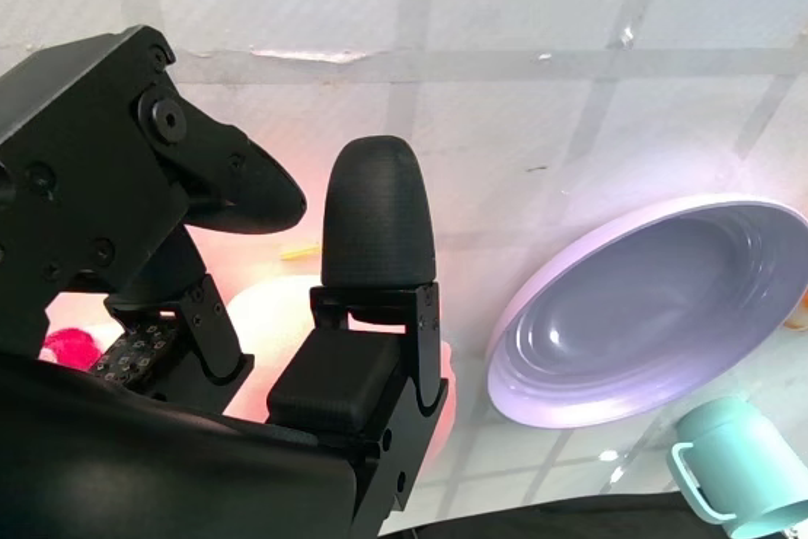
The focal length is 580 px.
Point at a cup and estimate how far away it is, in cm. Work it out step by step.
Position in the image: (751, 478)
Endpoints: (694, 510), (782, 438)
Apparent span = sqrt((782 - 694)**2 + (510 - 438)**2) = 114 px
True span ~ 9.1 cm
Distance = focal length * true span / apparent span = 580 * 9.1 / 114 = 46.3 cm
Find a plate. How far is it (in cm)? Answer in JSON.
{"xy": [657, 316], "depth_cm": 37.6}
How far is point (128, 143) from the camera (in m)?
0.08
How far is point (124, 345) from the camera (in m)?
0.12
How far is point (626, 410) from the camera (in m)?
0.41
